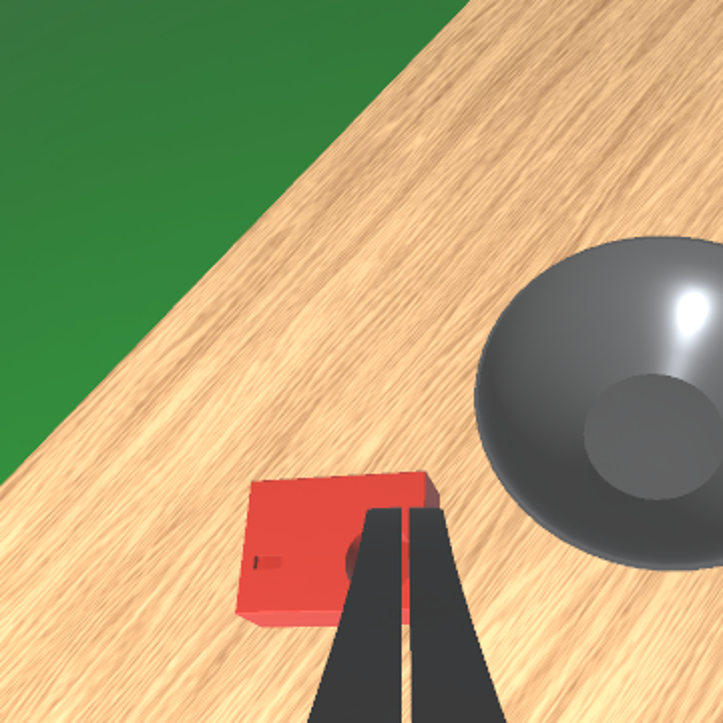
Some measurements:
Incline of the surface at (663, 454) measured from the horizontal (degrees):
0
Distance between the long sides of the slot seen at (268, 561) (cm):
0.7
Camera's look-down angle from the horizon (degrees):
57
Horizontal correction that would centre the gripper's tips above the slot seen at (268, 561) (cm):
14.0
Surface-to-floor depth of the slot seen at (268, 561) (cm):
0.4
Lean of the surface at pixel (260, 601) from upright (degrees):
88
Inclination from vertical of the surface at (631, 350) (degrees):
52
